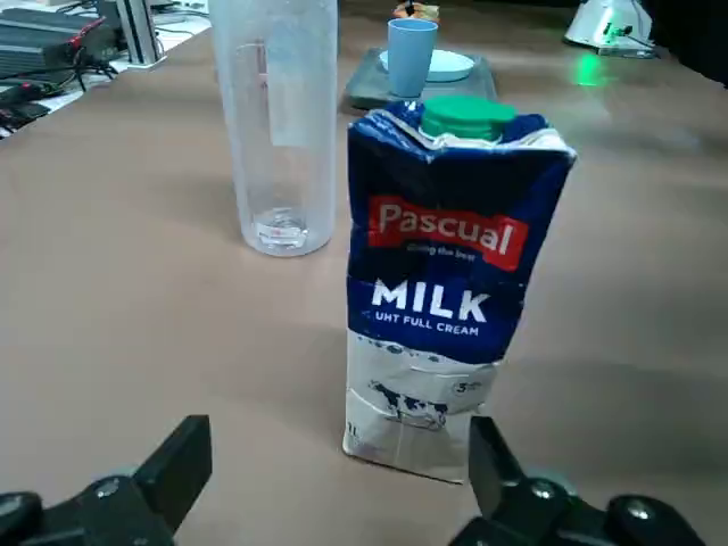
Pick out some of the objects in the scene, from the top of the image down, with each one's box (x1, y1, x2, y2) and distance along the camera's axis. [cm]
clear plastic container: [210, 0, 338, 256]; 29.8 cm
white electronic device: [565, 0, 654, 57]; 108.3 cm
black power supply: [0, 8, 118, 83]; 69.6 cm
blue cup: [387, 18, 438, 98]; 67.5 cm
gray tray: [344, 48, 497, 109]; 75.9 cm
white plate: [379, 49, 474, 82]; 82.0 cm
blue milk carton: [344, 97, 576, 482]; 14.3 cm

